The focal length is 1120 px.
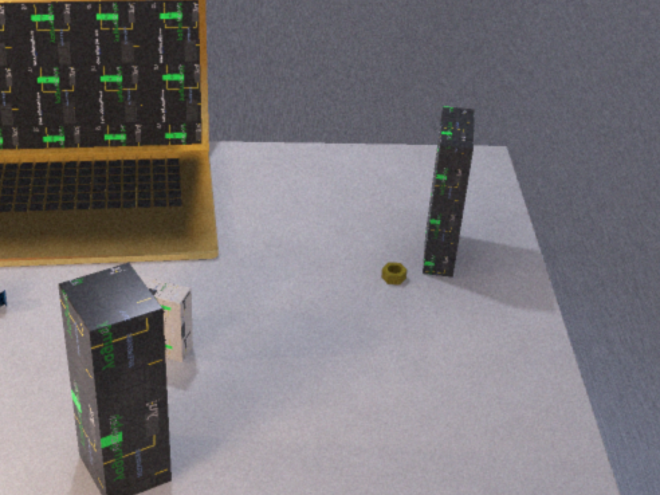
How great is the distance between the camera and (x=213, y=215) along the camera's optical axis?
139.1 cm

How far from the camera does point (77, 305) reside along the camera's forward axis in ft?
3.04

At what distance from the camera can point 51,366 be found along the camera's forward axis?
117.3 centimetres

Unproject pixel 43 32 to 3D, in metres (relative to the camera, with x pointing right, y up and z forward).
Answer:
(-0.360, 0.269, 1.410)

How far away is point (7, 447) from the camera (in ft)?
3.54

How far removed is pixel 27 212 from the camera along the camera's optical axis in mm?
1373

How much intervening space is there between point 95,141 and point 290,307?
1.300ft

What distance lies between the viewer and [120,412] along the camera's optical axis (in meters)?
0.97

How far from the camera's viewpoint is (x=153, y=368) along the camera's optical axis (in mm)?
960

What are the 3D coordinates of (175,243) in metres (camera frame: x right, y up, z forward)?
(-0.186, 0.005, 1.339)

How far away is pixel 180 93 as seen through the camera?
57.87 inches
